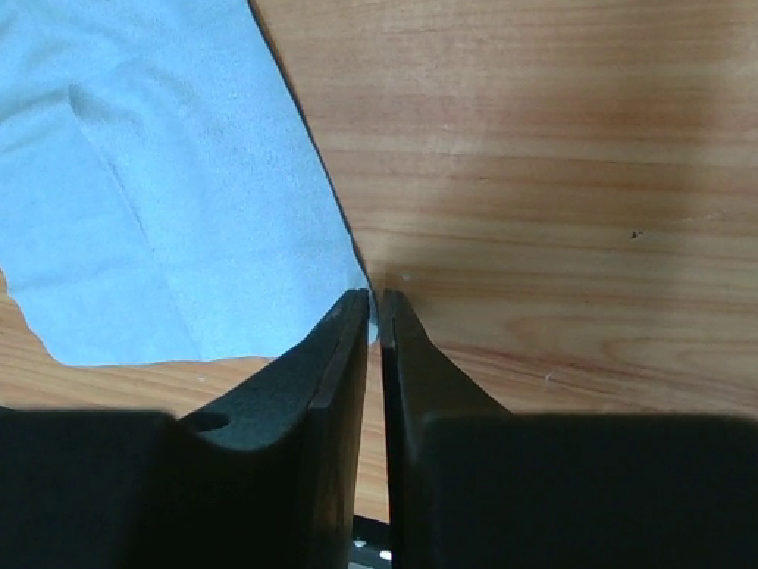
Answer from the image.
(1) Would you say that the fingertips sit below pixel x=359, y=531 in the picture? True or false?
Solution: False.
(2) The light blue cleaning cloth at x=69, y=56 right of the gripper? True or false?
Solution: False.
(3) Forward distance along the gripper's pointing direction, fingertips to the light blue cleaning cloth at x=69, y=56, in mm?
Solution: 52 millimetres.
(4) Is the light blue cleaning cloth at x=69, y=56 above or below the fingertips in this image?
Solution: Above.
